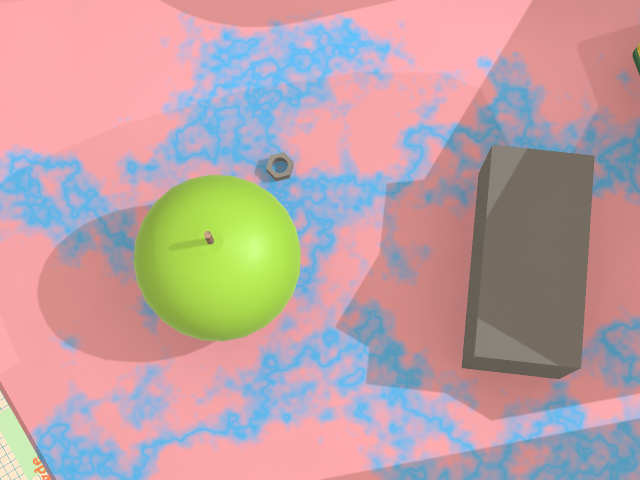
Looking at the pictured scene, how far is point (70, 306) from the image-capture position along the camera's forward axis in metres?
0.444

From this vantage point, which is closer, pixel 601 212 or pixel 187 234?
pixel 187 234

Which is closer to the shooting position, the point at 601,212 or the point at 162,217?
the point at 162,217

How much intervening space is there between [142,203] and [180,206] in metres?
0.058

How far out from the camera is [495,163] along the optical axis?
41.6 cm

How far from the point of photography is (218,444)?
1.417 ft

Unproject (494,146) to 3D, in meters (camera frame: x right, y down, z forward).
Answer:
(0.064, -0.034, 0.418)

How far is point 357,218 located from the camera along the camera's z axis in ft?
1.480

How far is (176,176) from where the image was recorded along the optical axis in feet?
1.493

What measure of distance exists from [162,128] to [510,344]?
0.165m

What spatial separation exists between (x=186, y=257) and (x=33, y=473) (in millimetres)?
1046

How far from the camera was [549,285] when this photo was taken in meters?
0.406

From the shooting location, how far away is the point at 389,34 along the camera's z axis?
468 millimetres

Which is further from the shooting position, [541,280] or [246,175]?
[246,175]

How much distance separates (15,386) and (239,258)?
0.112 meters

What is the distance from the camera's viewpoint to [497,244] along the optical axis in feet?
1.343

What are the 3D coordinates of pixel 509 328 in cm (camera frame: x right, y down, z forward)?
(6.7, 3.1, 40.3)
